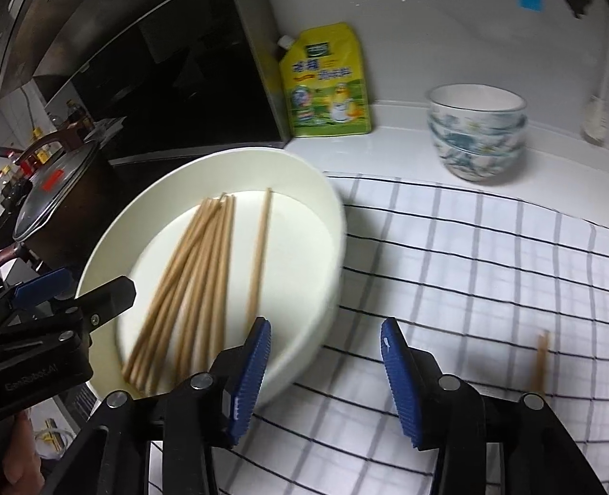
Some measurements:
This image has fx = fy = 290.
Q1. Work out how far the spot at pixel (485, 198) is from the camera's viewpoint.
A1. 26.2 centimeters.

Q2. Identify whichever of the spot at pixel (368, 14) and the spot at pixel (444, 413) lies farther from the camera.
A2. The spot at pixel (368, 14).

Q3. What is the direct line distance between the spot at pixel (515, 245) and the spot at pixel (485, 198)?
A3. 6.0 centimeters.

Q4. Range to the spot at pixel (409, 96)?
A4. 37.3 centimeters.

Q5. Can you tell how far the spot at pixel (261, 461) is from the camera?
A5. 18.4 centimeters.

